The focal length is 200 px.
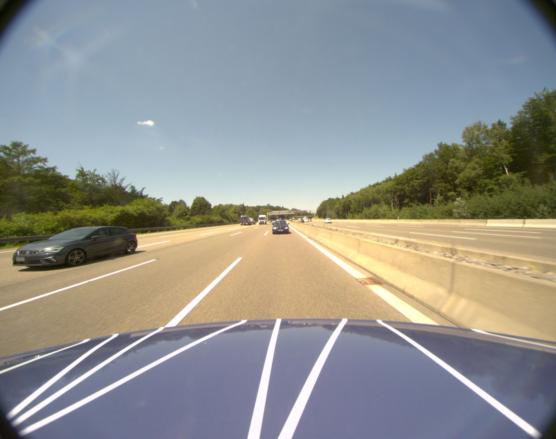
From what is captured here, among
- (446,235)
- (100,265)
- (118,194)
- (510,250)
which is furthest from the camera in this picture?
(118,194)

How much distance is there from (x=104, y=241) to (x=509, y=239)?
22.6 meters

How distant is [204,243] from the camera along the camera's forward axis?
1462cm

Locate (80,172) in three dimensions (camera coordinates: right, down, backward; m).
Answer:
(-44.07, -11.00, -43.22)

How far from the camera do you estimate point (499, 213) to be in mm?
36932

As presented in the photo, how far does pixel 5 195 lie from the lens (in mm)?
34504

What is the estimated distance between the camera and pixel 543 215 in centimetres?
3060

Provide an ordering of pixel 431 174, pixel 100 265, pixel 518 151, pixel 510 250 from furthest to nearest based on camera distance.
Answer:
pixel 431 174 → pixel 518 151 → pixel 510 250 → pixel 100 265

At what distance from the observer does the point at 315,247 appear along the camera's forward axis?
36.0 ft

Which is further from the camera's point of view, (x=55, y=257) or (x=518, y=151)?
(x=518, y=151)

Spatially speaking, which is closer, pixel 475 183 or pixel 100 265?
pixel 100 265

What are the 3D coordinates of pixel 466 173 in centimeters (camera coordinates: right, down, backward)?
(4384, -1141, -4580)

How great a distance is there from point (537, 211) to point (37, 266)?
2189 inches

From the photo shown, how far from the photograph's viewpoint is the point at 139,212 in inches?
1314

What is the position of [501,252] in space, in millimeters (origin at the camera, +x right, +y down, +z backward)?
(9485, 1296, -8312)

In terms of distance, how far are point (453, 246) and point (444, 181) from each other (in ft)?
186

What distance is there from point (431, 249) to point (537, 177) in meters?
60.0

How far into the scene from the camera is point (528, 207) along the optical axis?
32.7m

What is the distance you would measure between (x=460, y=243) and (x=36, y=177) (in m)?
56.7

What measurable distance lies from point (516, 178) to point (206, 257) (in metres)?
54.8

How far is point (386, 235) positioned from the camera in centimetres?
1721

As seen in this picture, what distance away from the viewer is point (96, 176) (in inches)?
1741
